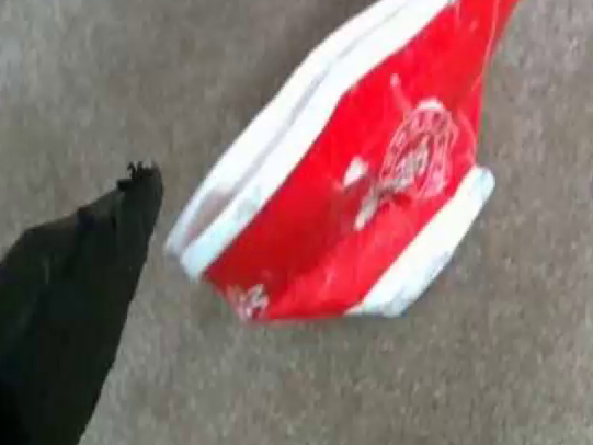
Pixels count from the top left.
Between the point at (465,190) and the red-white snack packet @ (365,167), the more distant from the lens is the point at (465,190).
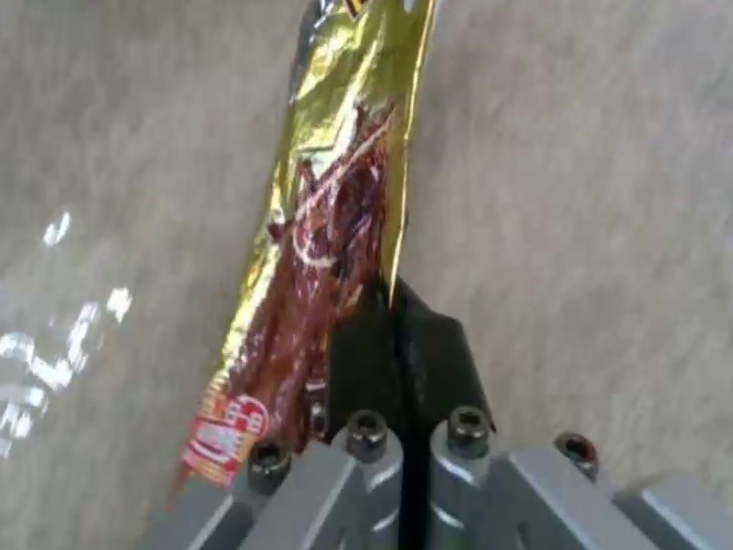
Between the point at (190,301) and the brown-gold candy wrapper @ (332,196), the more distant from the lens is the point at (190,301).
